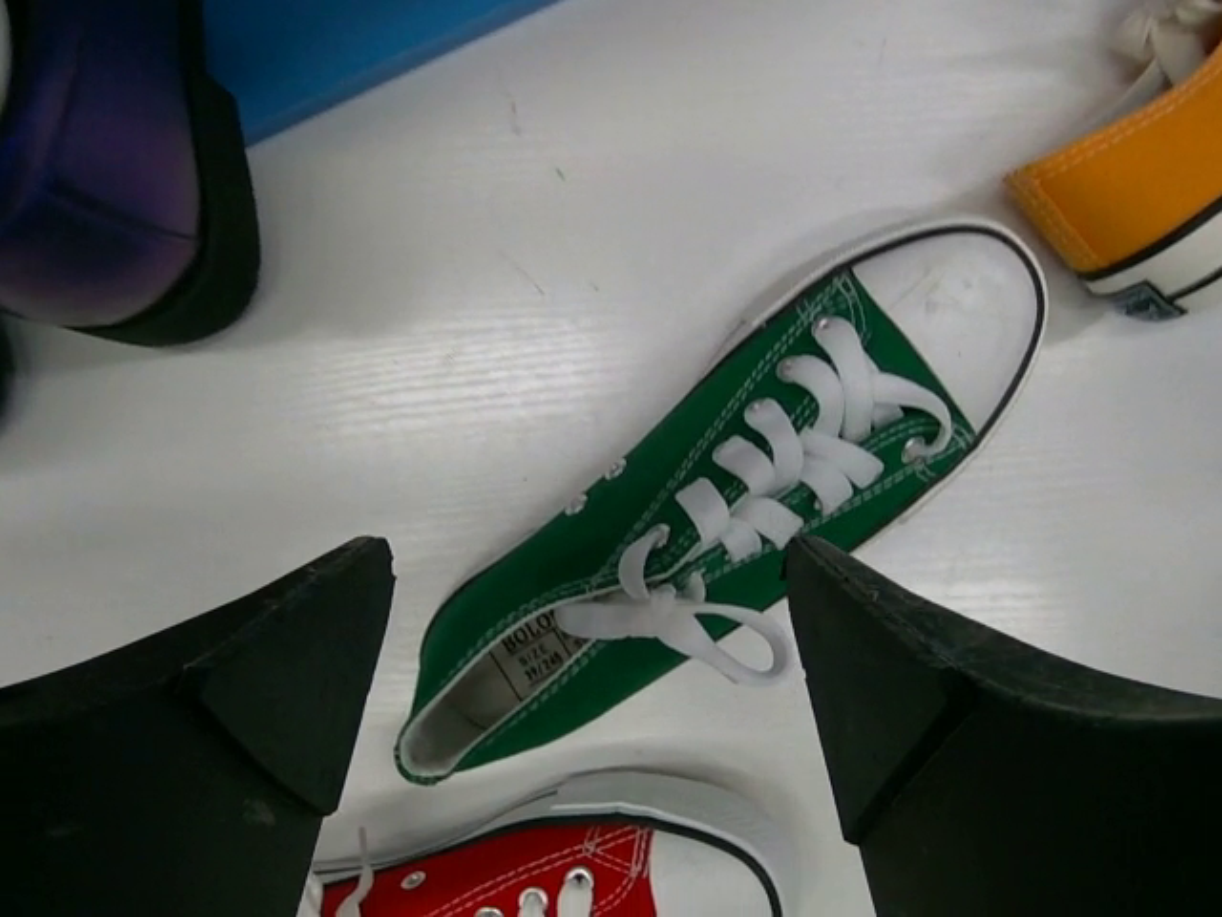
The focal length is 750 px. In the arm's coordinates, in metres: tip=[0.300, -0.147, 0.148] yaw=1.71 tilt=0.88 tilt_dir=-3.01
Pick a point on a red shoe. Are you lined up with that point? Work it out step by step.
Red shoe: pixel (613, 845)
Going straight down, the gripper lands at: (597, 516)
Gap right in the picture ≈ 0.004 m
Gap up in the picture ≈ -0.116 m
Picture right, in the arm's axes = (cos(yaw), sin(yaw)) = (cos(1.71), sin(1.71)) = (-0.139, 0.990)
Picture up, in the arm's axes = (-sin(yaw), cos(yaw)) = (-0.990, -0.139)
Move = gap right × picture right + gap up × picture up = 0.004 × (-0.139, 0.990) + (-0.116) × (-0.990, -0.139) = (0.114, 0.020) m
Target = tip + move = (0.300, -0.147) + (0.114, 0.020) = (0.414, -0.127) m
Distance to move = √(0.114² + 0.020²) = 0.116 m
Lined up (within 0.02 m)? 0.116 ≥ 0.02, so no
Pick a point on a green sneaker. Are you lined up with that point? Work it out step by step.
Green sneaker: pixel (846, 400)
Going straight down, the gripper lands at: (597, 516)
Gap right in the picture ≈ 0.077 m
Gap up in the picture ≈ 0.036 m
Picture right, in the arm's axes = (cos(yaw), sin(yaw)) = (cos(1.71), sin(1.71)) = (-0.139, 0.990)
Picture up, in the arm's axes = (-sin(yaw), cos(yaw)) = (-0.990, -0.139)
Move = gap right × picture right + gap up × picture up = 0.077 × (-0.139, 0.990) + 0.036 × (-0.990, -0.139) = (-0.046, 0.071) m
Target = tip + move = (0.300, -0.147) + (-0.046, 0.071) = (0.254, -0.076) m
Distance to move = √((-0.046)² + 0.071²) = 0.085 m
Lined up (within 0.02 m)? 0.085 ≥ 0.02, so no
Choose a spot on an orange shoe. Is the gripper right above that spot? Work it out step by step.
Orange shoe: pixel (1127, 199)
Going straight down, the gripper lands at: (597, 516)
Gap right in the picture ≈ 0.164 m
Gap up in the picture ≈ 0.097 m
Picture right, in the arm's axes = (cos(yaw), sin(yaw)) = (cos(1.71), sin(1.71)) = (-0.139, 0.990)
Picture up, in the arm's axes = (-sin(yaw), cos(yaw)) = (-0.990, -0.139)
Move = gap right × picture right + gap up × picture up = 0.164 × (-0.139, 0.990) + 0.097 × (-0.990, -0.139) = (-0.119, 0.149) m
Target = tip + move = (0.300, -0.147) + (-0.119, 0.149) = (0.181, 0.002) m
Distance to move = √((-0.119)² + 0.149²) = 0.191 m
Lined up (within 0.02 m)? 0.191 ≥ 0.02, so no
